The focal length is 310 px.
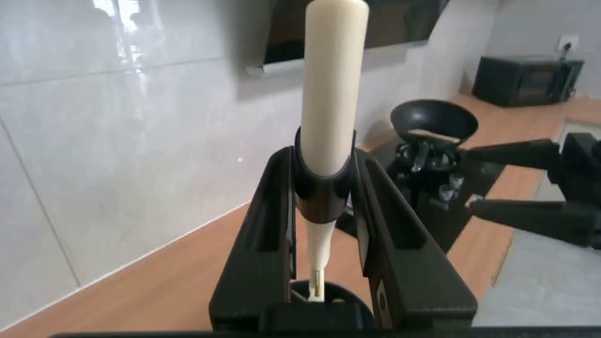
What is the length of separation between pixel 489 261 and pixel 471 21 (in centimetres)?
160.9

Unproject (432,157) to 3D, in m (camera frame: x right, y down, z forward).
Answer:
(0.458, -0.055, 1.031)

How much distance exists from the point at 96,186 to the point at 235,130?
0.34 m

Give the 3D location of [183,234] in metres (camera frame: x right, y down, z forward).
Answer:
(-0.288, 0.153, 0.770)

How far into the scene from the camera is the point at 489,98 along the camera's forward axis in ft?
6.21

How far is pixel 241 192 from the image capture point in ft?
2.93

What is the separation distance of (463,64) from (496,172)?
3.612 feet

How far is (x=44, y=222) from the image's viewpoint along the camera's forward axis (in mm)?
537

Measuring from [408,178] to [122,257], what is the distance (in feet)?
2.77

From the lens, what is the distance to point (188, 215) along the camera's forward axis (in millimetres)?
771

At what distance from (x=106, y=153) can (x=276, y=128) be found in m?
0.46

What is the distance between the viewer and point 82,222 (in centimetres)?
58.5

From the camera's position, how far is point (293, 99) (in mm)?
900

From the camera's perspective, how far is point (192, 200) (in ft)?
2.50

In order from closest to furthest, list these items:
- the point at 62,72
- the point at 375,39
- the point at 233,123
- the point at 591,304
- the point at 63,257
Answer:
the point at 62,72 → the point at 63,257 → the point at 233,123 → the point at 375,39 → the point at 591,304

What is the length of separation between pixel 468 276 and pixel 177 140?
27.35 inches

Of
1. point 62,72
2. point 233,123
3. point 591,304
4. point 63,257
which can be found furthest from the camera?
point 591,304

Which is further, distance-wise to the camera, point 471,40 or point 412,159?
point 471,40

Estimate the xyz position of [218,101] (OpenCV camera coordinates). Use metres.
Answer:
(-0.187, -0.169, 0.718)

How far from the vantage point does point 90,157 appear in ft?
1.82

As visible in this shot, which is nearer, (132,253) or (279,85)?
(132,253)

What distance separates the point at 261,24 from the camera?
71.3 centimetres

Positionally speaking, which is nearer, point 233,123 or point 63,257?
point 63,257
